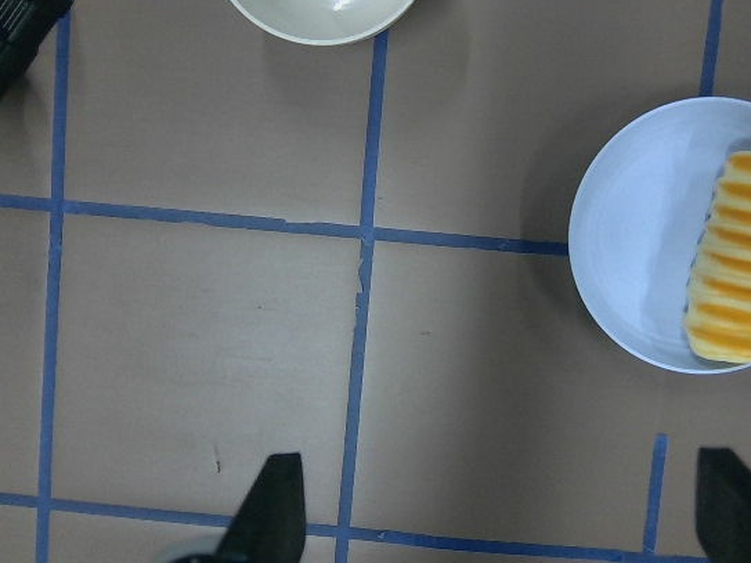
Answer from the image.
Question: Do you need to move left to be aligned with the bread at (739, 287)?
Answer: no

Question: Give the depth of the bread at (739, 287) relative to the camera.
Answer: 44.1 cm

